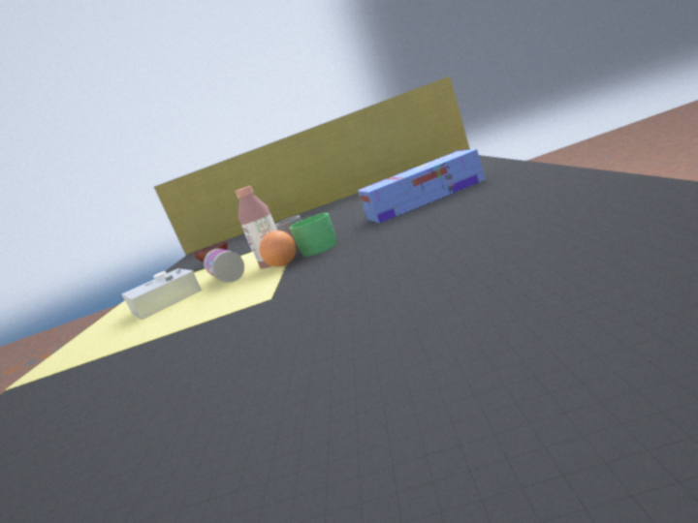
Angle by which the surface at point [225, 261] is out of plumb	0°
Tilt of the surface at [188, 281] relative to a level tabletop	90°
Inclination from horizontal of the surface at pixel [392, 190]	89°
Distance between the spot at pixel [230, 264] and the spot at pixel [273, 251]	10.3 cm
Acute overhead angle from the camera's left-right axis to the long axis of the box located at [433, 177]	15°
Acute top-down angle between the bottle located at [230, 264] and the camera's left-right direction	60°
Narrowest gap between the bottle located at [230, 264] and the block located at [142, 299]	2.6 cm
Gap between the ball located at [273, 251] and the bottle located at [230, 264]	4.4 cm
